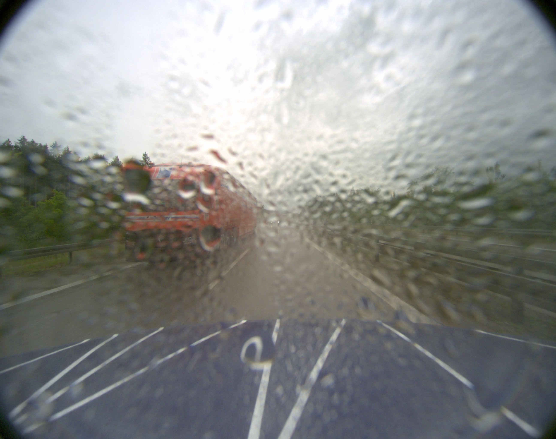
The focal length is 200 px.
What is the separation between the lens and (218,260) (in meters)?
8.17

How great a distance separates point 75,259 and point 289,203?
11.5m

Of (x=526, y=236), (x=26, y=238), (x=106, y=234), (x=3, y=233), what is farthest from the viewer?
(x=26, y=238)

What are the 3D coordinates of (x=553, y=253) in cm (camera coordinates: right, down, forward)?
(1250, 146, 889)

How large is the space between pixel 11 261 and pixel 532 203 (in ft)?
92.8

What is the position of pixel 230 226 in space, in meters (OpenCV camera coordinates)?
(-2.60, 0.24, 10.41)

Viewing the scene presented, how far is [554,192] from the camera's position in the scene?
1346cm

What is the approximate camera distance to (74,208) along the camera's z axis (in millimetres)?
11334

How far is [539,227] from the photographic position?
14819 mm

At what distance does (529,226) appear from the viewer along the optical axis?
1483 centimetres

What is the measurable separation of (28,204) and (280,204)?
1318 centimetres

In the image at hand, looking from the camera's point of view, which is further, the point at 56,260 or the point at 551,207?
the point at 551,207

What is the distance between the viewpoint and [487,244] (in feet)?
39.1

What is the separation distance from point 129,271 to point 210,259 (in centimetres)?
265

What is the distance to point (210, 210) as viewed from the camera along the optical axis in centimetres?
746

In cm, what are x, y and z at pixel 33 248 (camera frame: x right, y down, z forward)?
(-2657, 292, 2110)

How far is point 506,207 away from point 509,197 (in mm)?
783

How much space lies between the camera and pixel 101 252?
1026cm

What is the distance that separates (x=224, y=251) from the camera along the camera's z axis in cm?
927

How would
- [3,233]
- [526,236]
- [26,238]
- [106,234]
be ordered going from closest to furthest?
[3,233]
[106,234]
[526,236]
[26,238]

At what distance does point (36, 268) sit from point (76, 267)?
165 centimetres

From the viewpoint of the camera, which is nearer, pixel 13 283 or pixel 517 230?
pixel 13 283

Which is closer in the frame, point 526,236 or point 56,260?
point 56,260
